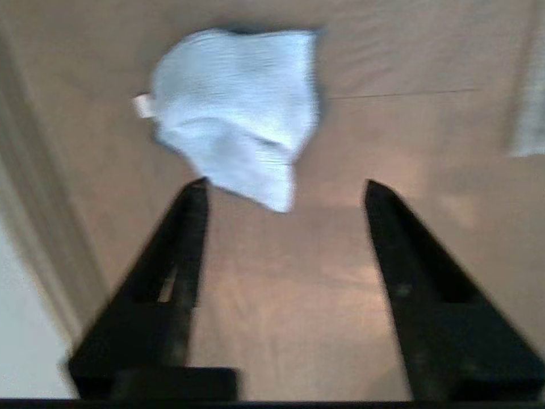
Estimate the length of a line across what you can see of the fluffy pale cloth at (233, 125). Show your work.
Real span ~ 12.2 cm
Opposite edges: (233, 192), (235, 34)
Span in the image = sqrt((235 - 233)**2 + (192 - 34)**2) = 158 px
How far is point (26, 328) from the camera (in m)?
0.337
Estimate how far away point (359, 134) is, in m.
0.302
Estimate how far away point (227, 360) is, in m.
0.480
